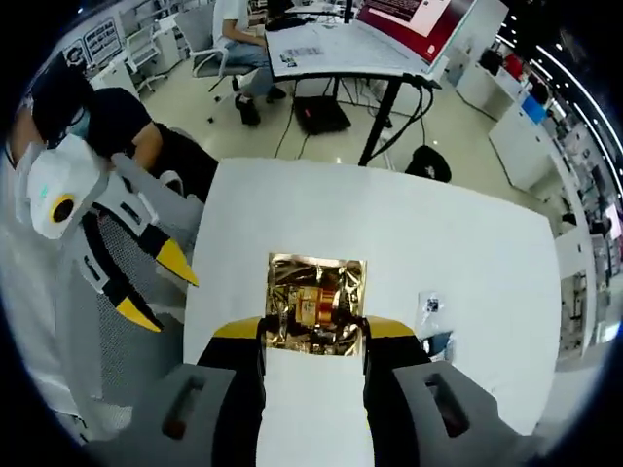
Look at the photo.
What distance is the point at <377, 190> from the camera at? 35.5 centimetres
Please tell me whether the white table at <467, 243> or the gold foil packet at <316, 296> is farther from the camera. The white table
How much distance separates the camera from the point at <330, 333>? 12.8 centimetres
